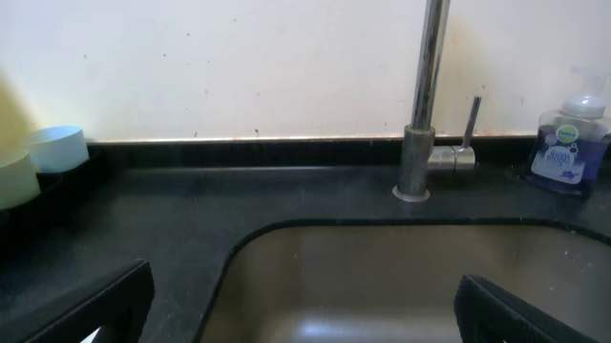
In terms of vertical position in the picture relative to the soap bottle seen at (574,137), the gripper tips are further down.
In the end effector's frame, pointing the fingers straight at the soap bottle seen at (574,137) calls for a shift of 32 cm right and 6 cm down.
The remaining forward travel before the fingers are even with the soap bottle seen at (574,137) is 29 cm.
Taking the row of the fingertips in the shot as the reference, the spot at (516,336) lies below it.
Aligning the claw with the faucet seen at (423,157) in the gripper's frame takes 14 cm right and 8 cm down.
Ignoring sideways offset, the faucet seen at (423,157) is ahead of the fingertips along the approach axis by 27 cm.
